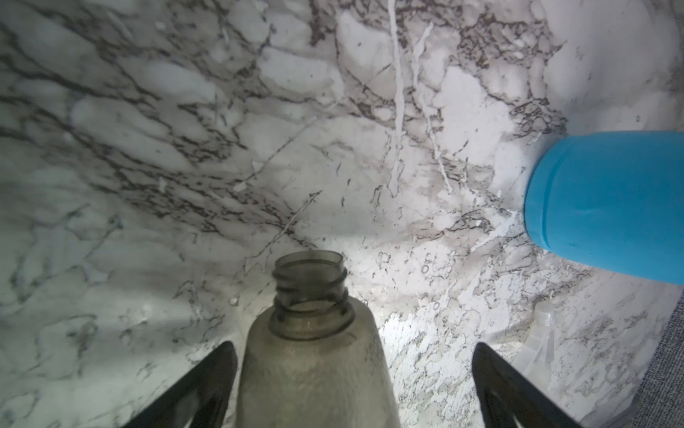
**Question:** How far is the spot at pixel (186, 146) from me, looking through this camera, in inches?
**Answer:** 3 inches

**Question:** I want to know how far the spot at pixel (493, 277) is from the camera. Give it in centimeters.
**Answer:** 17 centimeters

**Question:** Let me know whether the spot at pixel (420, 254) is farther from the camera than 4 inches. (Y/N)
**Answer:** Y

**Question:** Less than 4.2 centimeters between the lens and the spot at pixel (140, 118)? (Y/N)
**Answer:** N

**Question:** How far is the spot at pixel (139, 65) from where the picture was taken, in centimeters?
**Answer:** 7 centimeters

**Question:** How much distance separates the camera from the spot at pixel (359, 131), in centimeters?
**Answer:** 10 centimeters

